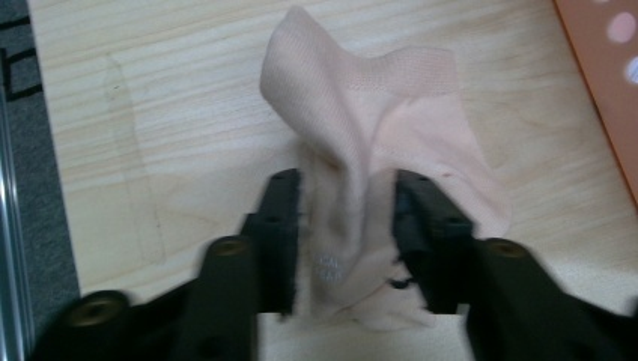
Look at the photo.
### From the camera, how far is the spot at <304, 130>?
3.4 inches.

### Between the spot at <265, 256> and the pale pink sock located at <376, 142>, which is further from where the shot was taken?
The pale pink sock located at <376, 142>.

### Give me the range from the camera to the spot at <408, 68>.
3.9 inches.

